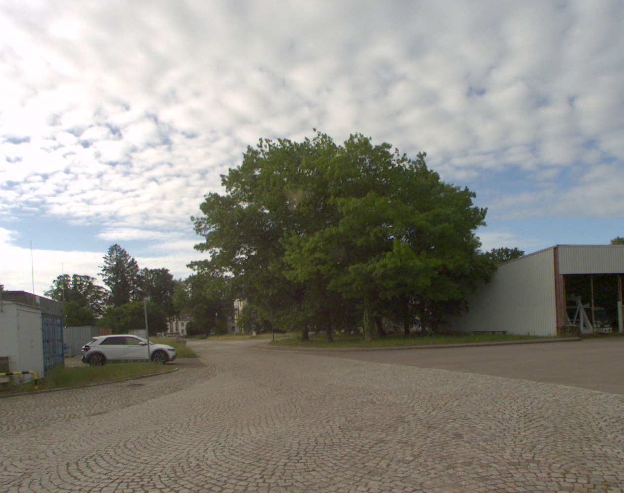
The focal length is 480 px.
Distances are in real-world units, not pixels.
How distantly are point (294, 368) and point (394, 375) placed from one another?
5.56 m

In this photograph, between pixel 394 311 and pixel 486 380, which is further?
pixel 394 311

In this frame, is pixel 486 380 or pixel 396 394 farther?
pixel 486 380

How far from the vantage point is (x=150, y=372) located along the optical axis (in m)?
17.6

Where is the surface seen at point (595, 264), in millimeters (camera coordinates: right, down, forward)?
(17482, 1242, 30846)

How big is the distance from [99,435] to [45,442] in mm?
771

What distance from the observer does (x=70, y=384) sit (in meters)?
14.3

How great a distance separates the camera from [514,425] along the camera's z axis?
21.2 feet

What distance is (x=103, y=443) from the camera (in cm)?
627

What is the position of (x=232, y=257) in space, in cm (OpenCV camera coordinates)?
(-623, 85, 3684)

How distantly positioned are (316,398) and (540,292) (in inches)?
1030

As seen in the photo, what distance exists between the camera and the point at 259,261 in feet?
127

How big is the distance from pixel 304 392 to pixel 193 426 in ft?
12.9

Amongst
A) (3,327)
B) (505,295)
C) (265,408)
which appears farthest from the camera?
(505,295)

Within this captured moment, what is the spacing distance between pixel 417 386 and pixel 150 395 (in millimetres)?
7247

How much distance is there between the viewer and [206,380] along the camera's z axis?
52.3 feet

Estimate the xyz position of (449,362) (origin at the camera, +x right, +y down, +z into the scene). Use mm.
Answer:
(4800, 4010, 16579)

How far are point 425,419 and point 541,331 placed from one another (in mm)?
27440

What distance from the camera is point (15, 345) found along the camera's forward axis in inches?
541

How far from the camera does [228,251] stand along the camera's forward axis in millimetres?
35375

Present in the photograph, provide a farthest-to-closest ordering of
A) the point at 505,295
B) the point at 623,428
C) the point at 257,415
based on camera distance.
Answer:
the point at 505,295 → the point at 257,415 → the point at 623,428

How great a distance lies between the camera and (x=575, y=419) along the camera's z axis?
22.2ft

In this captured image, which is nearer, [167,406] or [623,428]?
[623,428]
